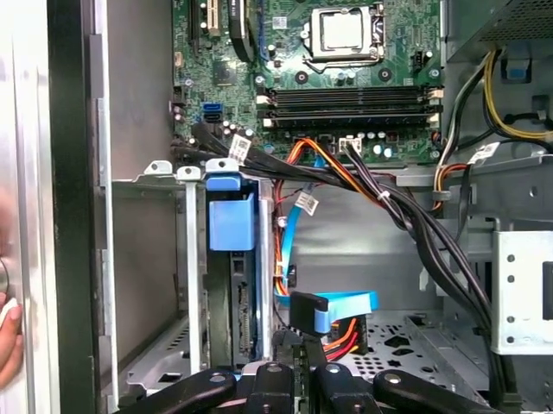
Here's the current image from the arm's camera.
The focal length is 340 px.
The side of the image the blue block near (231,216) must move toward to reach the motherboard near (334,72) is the right.
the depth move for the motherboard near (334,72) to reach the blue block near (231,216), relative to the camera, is closer
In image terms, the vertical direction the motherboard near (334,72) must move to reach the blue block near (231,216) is down.
